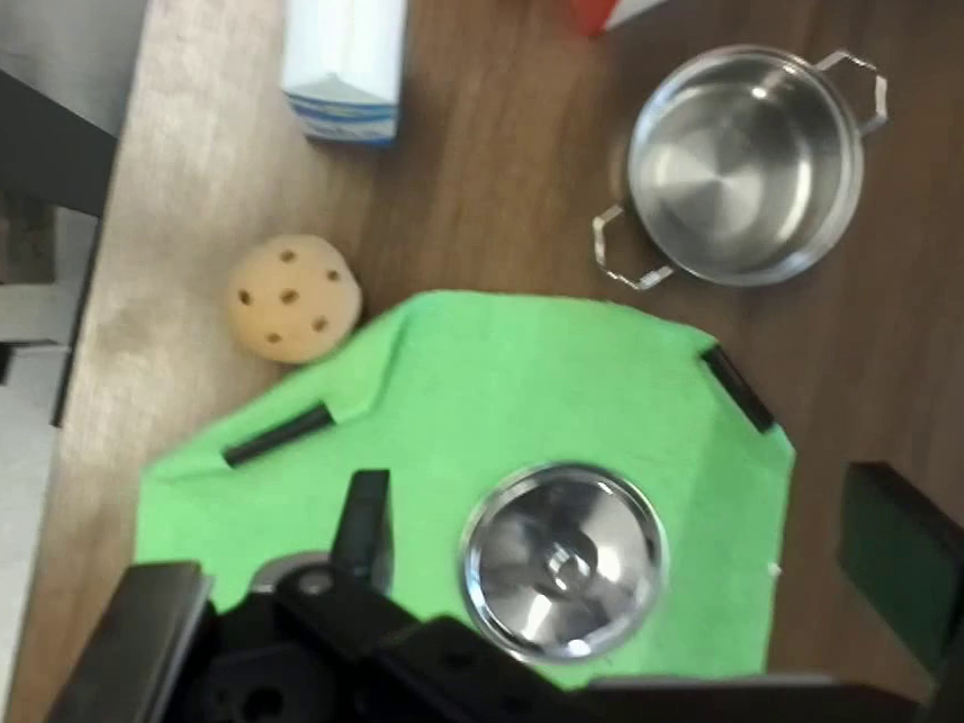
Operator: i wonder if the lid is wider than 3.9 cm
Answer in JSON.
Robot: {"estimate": true}
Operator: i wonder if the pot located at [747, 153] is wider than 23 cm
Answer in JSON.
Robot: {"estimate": false}
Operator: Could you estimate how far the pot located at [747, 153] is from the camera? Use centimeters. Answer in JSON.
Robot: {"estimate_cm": 36.5}
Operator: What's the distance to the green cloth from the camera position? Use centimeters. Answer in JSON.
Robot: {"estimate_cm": 37.4}
